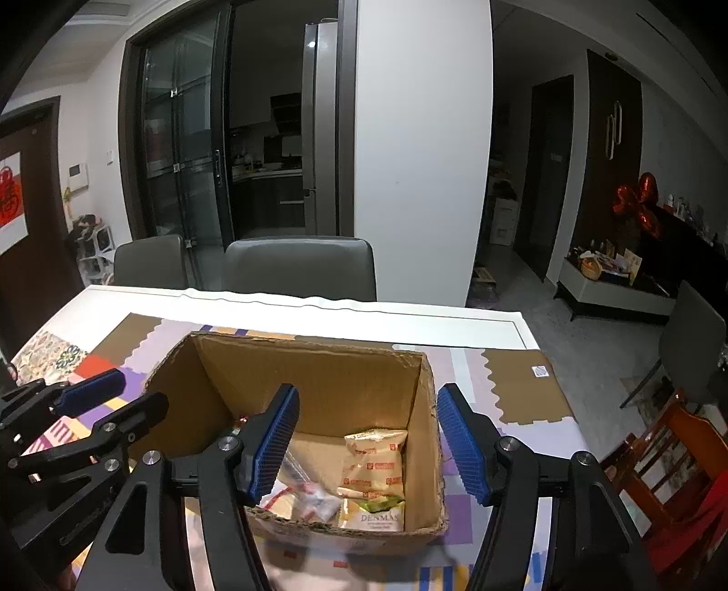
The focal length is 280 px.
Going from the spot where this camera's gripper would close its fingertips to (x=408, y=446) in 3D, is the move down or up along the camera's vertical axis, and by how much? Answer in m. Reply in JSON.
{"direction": "down", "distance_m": 0.101}

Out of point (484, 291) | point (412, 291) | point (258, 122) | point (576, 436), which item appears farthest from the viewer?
point (258, 122)

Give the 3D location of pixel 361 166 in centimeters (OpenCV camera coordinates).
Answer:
(-3.2, -64.5, 111.4)

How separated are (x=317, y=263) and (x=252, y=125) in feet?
11.442

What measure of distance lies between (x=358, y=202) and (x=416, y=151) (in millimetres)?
349

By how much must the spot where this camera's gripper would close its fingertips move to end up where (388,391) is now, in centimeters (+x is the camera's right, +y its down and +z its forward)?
(1.8, 3.6, 12.5)

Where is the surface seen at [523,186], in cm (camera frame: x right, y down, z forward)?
(181.5, -147.7, 267.3)

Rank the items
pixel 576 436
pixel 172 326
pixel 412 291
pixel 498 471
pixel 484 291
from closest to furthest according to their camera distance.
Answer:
pixel 498 471 < pixel 576 436 < pixel 172 326 < pixel 412 291 < pixel 484 291

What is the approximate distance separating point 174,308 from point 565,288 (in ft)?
8.459

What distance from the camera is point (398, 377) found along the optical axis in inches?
9.55

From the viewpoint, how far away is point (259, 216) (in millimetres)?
3198

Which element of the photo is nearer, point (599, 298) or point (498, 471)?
point (498, 471)

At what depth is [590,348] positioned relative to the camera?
154.5 cm

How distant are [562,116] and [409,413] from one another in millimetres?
2993

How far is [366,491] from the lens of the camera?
0.231 metres

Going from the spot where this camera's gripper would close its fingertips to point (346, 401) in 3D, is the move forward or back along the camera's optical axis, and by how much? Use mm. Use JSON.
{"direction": "forward", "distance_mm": 138}

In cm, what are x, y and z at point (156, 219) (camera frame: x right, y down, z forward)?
(-146.0, -64.6, 144.5)

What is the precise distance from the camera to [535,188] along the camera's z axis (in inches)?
99.72

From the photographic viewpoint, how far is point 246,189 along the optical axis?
3.014m

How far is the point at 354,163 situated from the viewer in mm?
1112

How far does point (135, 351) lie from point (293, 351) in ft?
1.493

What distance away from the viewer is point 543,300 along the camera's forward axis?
6.813 ft

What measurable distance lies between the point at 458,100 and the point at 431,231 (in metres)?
0.640

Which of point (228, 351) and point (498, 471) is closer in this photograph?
point (498, 471)

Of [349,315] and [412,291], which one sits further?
[412,291]

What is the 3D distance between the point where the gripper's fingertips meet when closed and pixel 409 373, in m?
0.115

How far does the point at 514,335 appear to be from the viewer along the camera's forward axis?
1.653 feet
